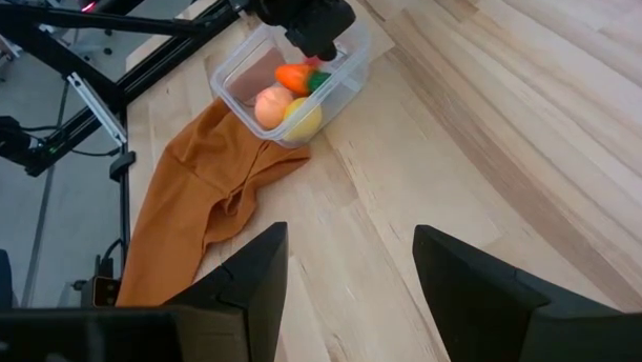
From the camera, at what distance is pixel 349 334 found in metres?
0.31

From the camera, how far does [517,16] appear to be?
380 mm

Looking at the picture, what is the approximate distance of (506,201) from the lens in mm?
300

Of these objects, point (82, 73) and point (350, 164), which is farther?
point (82, 73)

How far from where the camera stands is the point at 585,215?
0.892ft

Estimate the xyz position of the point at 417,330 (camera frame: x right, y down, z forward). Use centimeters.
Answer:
(8.0, 12.5, 28.5)

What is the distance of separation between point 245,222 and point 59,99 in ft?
9.20

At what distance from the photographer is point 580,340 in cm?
5.1

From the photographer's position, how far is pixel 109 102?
652 millimetres

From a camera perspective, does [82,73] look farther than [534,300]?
Yes

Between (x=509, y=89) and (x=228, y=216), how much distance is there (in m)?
0.34

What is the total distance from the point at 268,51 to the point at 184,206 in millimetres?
244

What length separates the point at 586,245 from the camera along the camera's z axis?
0.864 feet

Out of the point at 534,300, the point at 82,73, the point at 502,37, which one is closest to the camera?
the point at 534,300

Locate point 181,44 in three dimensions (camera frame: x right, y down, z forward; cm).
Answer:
(-27.1, -26.4, 65.4)

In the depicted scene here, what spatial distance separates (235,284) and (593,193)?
31.5 centimetres

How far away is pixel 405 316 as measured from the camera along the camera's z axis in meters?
0.29

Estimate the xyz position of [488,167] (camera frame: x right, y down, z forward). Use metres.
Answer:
(0.155, -0.012, 0.320)

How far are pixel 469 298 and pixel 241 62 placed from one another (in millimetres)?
448

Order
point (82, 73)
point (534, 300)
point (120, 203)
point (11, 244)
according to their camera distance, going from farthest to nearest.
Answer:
1. point (11, 244)
2. point (82, 73)
3. point (120, 203)
4. point (534, 300)

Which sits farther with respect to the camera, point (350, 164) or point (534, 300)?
point (350, 164)

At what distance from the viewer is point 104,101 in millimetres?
643

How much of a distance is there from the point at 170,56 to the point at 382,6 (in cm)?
41.5
